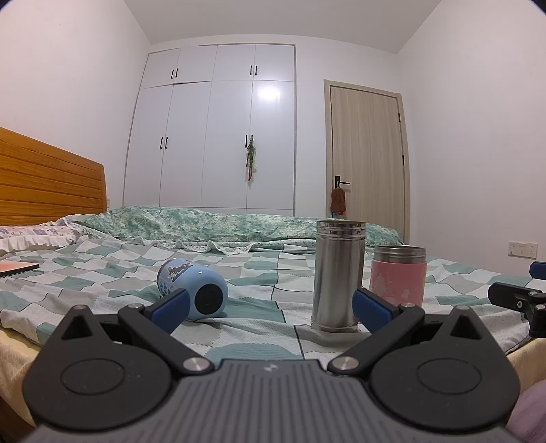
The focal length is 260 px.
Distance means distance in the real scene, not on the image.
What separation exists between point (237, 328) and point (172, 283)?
0.114 m

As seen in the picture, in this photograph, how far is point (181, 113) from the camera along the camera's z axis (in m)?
2.318

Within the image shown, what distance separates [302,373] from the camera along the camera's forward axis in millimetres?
58

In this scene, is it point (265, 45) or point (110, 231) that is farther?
point (265, 45)

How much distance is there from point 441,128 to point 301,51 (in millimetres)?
1693

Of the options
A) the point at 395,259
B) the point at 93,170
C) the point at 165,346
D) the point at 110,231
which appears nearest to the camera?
the point at 165,346

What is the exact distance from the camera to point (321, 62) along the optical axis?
7.745ft

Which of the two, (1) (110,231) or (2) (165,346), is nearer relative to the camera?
(2) (165,346)

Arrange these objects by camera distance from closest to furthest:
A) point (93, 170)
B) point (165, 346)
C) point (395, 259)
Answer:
point (165, 346), point (395, 259), point (93, 170)

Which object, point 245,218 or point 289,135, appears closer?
point 245,218

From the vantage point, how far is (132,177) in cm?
231.5

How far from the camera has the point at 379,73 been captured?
2385 millimetres

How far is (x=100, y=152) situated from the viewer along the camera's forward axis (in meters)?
1.827

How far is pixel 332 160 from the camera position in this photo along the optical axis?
7.796ft

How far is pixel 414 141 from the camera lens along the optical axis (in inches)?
91.50

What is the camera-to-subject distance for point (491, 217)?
129.3 cm

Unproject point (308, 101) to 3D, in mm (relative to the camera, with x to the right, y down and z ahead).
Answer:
(372, -1269, 2361)

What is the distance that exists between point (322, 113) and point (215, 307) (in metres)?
2.457

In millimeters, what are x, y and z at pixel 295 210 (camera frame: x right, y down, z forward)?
(219, -148, 2365)

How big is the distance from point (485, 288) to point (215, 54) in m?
3.009

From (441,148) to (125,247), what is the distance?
245.6 centimetres

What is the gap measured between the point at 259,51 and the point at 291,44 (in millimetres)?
377

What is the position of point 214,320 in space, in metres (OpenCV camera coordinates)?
(-0.077, 0.126, 0.320)
